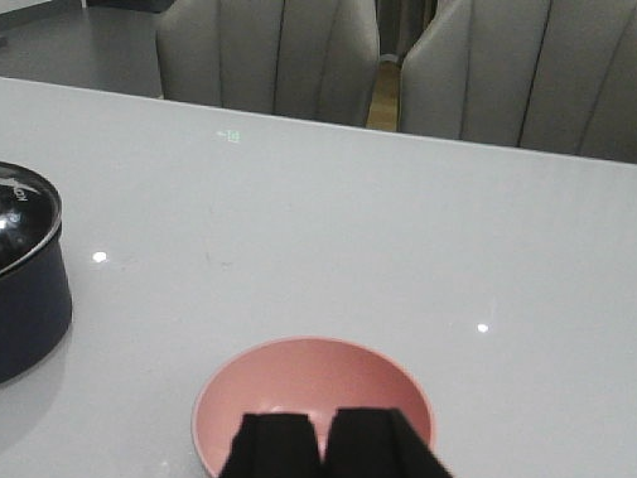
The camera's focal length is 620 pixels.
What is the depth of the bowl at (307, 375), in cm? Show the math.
True size ≈ 13.3 cm
Opposite edges: (194, 416), (416, 383)
Size in the image = √((416 - 194)² + (416 - 383)²) = 224 px
Depth = focal length · true size / size in the image = 620 · 13.3 / 224 = 36.8 cm
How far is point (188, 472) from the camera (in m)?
0.385
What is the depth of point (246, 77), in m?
1.365
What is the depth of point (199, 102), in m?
1.364
